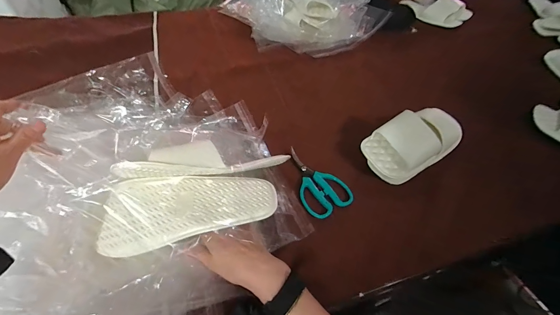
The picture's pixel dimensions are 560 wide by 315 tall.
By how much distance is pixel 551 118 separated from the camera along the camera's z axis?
62.4cm

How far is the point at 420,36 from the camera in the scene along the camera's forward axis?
0.905m

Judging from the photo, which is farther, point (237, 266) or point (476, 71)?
point (476, 71)

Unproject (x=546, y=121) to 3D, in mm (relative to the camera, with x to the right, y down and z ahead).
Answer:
(601, -81, 612)

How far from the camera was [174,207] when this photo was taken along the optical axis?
0.385m

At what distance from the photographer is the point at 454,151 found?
56.0 cm

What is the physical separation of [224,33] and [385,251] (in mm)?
745

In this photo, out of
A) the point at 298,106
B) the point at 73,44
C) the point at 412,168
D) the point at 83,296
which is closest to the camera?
the point at 83,296

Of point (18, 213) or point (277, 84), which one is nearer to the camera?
point (18, 213)

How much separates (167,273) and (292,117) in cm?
40.5

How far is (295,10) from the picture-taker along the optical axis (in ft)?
2.786

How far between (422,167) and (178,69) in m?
0.615

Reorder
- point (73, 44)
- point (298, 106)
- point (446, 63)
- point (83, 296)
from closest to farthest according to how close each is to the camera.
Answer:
point (83, 296)
point (298, 106)
point (73, 44)
point (446, 63)

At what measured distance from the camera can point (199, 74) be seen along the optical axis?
2.280 ft

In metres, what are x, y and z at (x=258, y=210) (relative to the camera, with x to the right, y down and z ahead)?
(-0.030, 0.072, 0.366)

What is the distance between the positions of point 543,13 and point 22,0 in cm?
208.1

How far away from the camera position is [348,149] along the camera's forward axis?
0.571m

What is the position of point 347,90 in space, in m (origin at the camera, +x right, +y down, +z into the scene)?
(0.171, -0.170, 0.691)

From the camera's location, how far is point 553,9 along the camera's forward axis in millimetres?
1030

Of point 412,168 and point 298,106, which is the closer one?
point 412,168

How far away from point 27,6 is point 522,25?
6.442ft

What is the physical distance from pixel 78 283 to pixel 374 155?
48.9 cm

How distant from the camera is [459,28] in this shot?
936 millimetres
